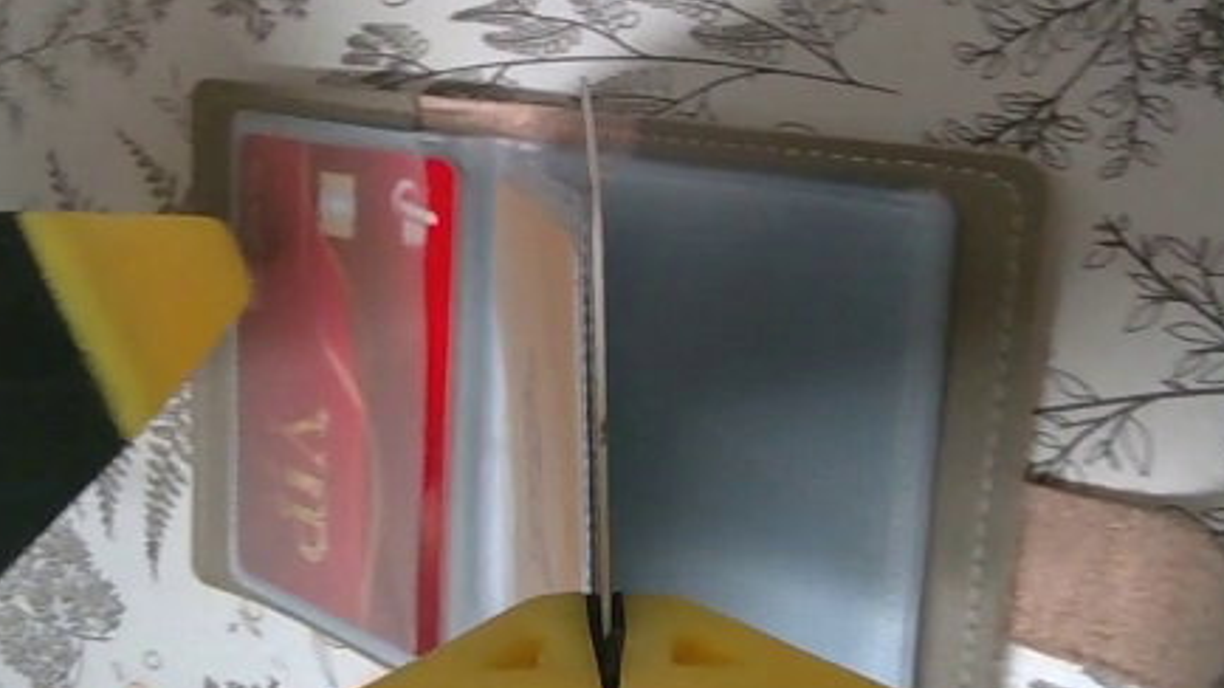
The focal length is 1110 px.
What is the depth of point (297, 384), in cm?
19.9
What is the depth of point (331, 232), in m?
0.19
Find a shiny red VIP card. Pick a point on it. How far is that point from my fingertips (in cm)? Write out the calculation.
Where the fingertips would meet: at (608, 652), depth ≈ 9.3 cm
Shiny red VIP card: at (345, 339), depth ≈ 19.0 cm
Forward = object depth - fingertip depth = 19.0 - 9.3 = 9.7 cm
Right of the fingertips ≈ -4.4 cm
Down from the fingertips ≈ -1.7 cm
Total distance = √(forward² + right² + down²) = √(9.7² + (-4.4)² + (-1.7)²) = 10.8 cm
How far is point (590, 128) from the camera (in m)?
0.17
